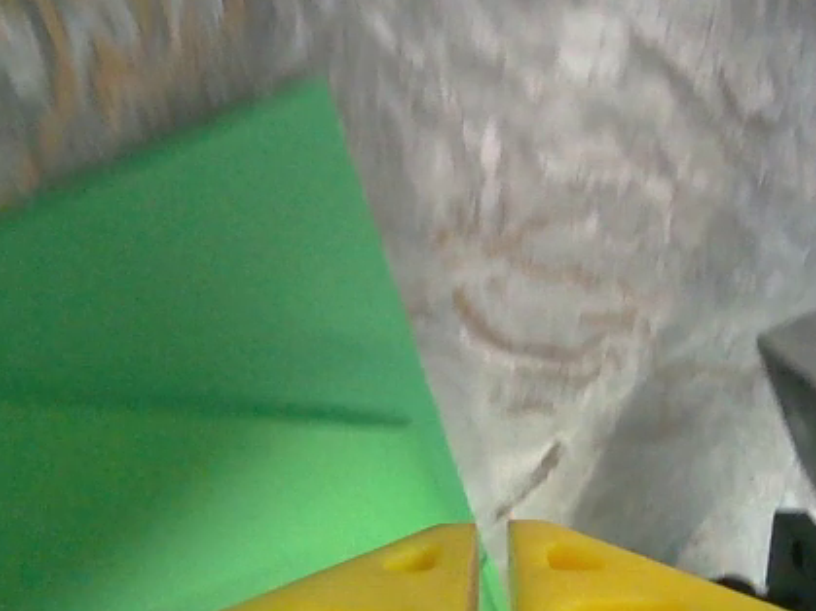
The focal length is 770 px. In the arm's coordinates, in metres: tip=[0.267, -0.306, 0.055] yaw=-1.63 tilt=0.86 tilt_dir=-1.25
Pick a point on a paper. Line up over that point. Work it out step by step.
Paper: pixel (117, 431)
Where the gripper would land: (300, 470)
Gap right in the image ≈ -0.028 m
Gap up in the image ≈ 0.014 m
Image right, in the arm's axes = (cos(yaw), sin(yaw)) = (cos(-1.63), sin(-1.63)) = (-0.059, -0.998)
Image up, in the arm's axes = (-sin(yaw), cos(yaw)) = (0.998, -0.059)
Move = gap right * image right + gap up * image up = -0.028 * (-0.059, -0.998) + 0.014 * (0.998, -0.059) = (0.016, 0.027) m
Target = tip + move = (0.267, -0.306) + (0.016, 0.027) = (0.283, -0.279) m
Length of the move = sqrt(0.016^2 + 0.027^2) = 0.031 m
Lined up before the move (within 0.02 m)? 0.031 >= 0.02, so no
